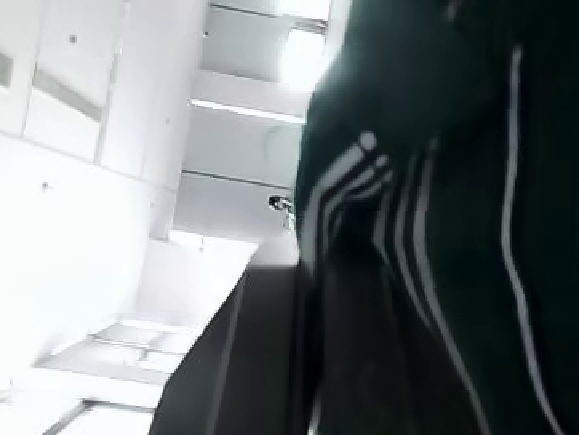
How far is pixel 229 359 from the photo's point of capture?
0.064m

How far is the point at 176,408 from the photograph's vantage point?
0.198ft

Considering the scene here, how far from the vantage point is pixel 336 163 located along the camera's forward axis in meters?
0.088

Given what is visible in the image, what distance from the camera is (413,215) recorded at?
0.103 m

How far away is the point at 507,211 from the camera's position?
0.112 meters

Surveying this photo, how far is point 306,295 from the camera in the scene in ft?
0.243

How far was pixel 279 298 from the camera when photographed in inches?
2.83

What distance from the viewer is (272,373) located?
63mm
